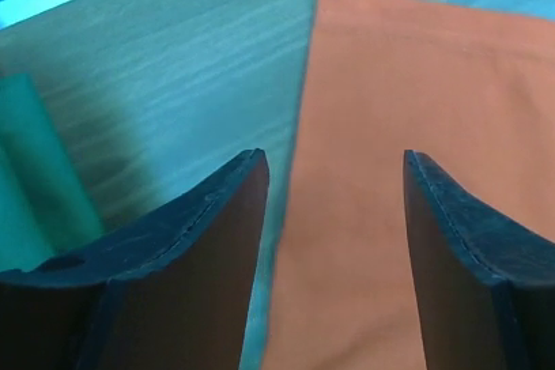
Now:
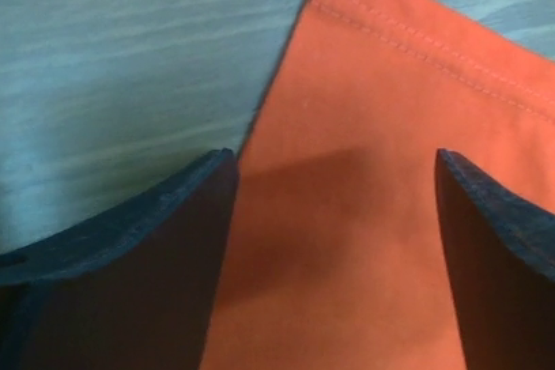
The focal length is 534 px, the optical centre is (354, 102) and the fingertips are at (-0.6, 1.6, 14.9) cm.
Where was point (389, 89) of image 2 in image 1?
[387, 68]
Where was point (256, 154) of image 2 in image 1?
[303, 136]
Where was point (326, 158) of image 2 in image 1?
[355, 126]
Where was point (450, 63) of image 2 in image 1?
[430, 38]
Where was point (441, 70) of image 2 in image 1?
[424, 44]
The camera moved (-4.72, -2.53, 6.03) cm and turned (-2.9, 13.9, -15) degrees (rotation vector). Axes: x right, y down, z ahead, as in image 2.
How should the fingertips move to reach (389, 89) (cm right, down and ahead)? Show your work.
Match in image 1: (387, 68)
Lens distortion: small
Corrected for the turn = (387, 68) rotated by (2.9, -13.9, 15) degrees = (269, 33)
Shift in x = 269 − 389 = -120 px
Pixels from centre = 269 − 354 = -85 px
Depth = (focal length × move right − pixels from centre × move ahead) ÷ shift = (534 × (-4.72) − (-85) × 6.03) ÷ (-120) = (-2520.48 − (-512.55)) ÷ (-120) = -2007.93 ÷ (-120) = 16.7 cm
Right of the camera = (x − centre x) × depth ÷ focal length = (389 − 354) × 16.7 ÷ 534 = 1.1 cm
Down from the camera = (y − centre y) × depth ÷ focal length = (89 − 102) × 16.7 ÷ 534 = -0.4 cm
Offset = (right, down, depth) − fingertips = (1.1, -0.4, 16.7) − (-0.6, 1.6, 14.9) = (1.7, -2.0, 1.8) cm
Would the fingertips close on that exact spot? no
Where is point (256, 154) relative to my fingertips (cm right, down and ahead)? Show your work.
Match in image 1: (303, 136)
Lens distortion: small
Corrected for the turn = (303, 136) rotated by (2.9, -13.9, 15) degrees = (164, 78)
Shift in x = 164 − 256 = -92 px
Pixels from centre = 164 − 354 = -190 px
Depth = (focal length × move right − pixels from centre × move ahead) ÷ shift = (534 × (-4.72) − (-190) × 6.03) ÷ (-92) = (-2520.48 − (-1145.7)) ÷ (-92) = -1374.78 ÷ (-92) = 14.9 cm
Right of the camera = (x − centre x) × depth ÷ focal length = (256 − 354) × 14.9 ÷ 534 = -2.7 cm
Down from the camera = (y − centre y) × depth ÷ focal length = (154 − 102) × 14.9 ÷ 534 = 1.5 cm
Offset = (right, down, depth) − fingertips = (-2.7, 1.5, 14.9) − (-0.6, 1.6, 14.9) = (-2.1, -0.1, 0.0) cm
Would the fingertips close on that exact spot? maybe
